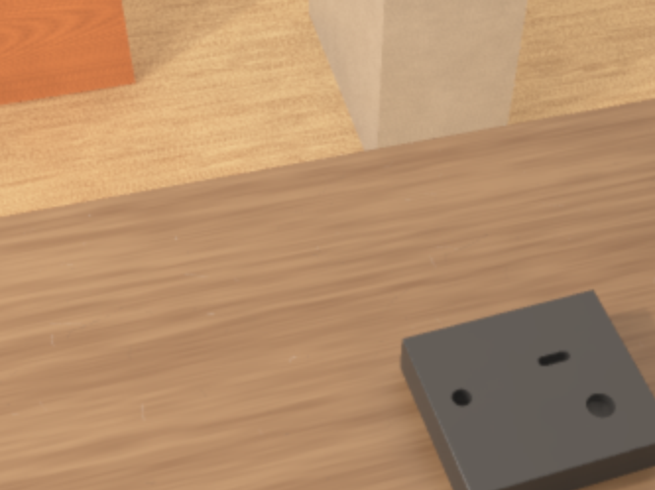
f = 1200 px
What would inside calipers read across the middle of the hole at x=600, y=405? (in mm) 19
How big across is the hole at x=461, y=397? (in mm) 14
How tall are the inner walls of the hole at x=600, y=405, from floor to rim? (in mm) 10
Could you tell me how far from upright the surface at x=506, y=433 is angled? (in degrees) 90
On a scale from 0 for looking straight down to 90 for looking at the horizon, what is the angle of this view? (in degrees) 41
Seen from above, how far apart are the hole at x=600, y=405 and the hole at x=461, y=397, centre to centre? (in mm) 91
